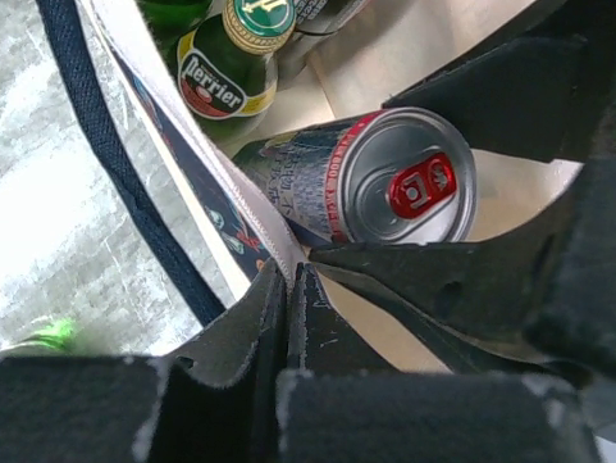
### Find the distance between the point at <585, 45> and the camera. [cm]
11.3 cm

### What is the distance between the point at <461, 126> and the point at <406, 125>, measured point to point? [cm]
2.2 cm

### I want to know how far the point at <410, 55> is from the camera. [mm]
305 mm

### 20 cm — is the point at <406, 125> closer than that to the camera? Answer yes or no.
yes

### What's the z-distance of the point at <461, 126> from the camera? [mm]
160 mm

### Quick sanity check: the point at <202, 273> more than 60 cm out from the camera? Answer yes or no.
no

